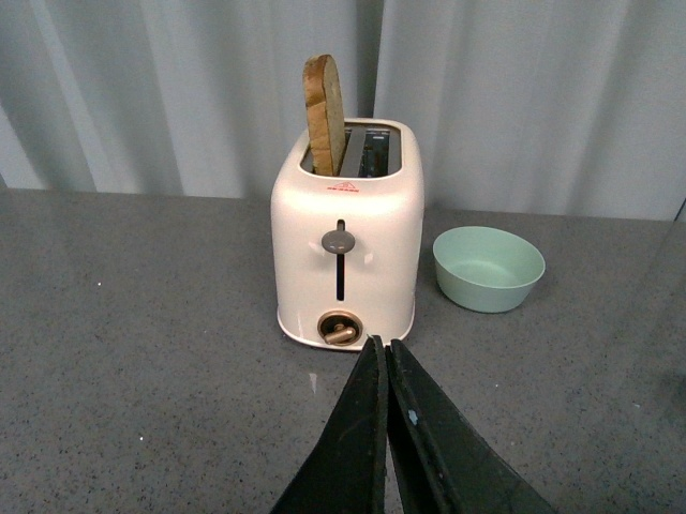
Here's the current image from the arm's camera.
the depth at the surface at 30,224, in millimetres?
617mm

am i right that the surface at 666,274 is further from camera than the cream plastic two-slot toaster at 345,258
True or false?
True

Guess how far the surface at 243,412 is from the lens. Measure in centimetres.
34.8cm

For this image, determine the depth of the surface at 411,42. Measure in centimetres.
52.1cm

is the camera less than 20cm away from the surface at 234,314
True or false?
False

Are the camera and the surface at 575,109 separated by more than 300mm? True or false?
True

